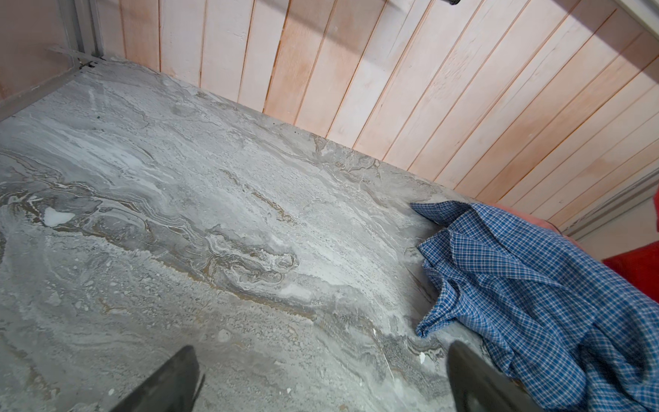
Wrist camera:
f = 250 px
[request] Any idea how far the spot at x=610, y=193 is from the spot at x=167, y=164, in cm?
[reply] 100.5 cm
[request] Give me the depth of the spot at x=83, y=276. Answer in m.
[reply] 0.197 m
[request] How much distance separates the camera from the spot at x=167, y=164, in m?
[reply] 0.304 m
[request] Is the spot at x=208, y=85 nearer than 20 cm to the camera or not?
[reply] no
